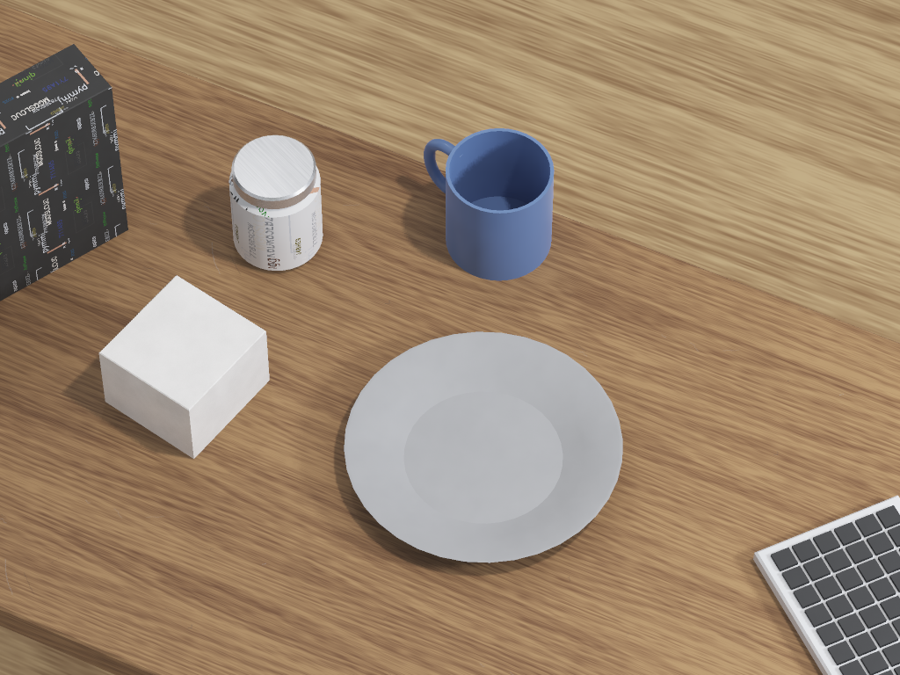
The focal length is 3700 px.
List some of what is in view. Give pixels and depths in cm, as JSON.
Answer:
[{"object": "mug", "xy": [496, 201], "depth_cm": 315.9}, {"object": "box", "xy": [185, 366], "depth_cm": 297.6}]

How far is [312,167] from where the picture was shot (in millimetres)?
3059

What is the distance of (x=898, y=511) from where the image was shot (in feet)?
9.717

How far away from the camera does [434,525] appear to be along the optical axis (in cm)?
296.0

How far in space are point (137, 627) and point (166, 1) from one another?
5.235 feet

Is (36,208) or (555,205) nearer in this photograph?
(36,208)

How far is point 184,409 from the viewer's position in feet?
9.697

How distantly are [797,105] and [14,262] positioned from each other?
1.447 m

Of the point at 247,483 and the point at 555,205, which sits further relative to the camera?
the point at 555,205

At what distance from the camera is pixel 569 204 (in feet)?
13.785

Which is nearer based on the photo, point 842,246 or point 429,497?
point 429,497

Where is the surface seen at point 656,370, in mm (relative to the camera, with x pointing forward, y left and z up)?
(3060, -170, -27)

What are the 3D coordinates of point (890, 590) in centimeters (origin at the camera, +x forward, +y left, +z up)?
(291.5, -34.7, -19.9)

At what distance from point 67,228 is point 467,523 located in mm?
428

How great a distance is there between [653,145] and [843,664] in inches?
57.27

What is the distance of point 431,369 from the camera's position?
3.044 metres

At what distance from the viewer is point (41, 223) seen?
3061 mm

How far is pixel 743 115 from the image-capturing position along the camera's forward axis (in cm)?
427.8
